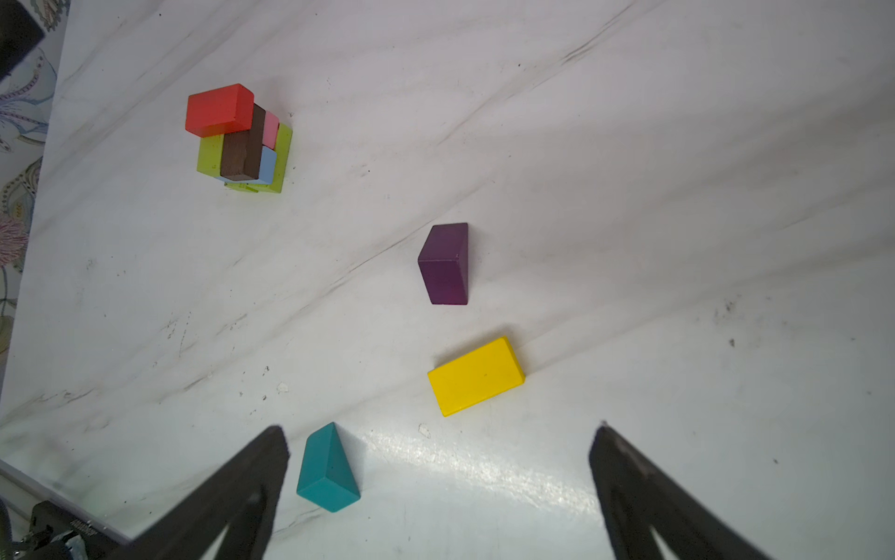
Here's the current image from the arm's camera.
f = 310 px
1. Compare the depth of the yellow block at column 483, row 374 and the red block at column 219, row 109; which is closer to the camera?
the yellow block
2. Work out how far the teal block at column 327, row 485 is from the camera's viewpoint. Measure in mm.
230 millimeters
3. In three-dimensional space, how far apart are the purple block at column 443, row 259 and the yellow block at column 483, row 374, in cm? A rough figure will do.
8 centimeters
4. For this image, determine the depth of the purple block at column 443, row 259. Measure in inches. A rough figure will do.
8 inches
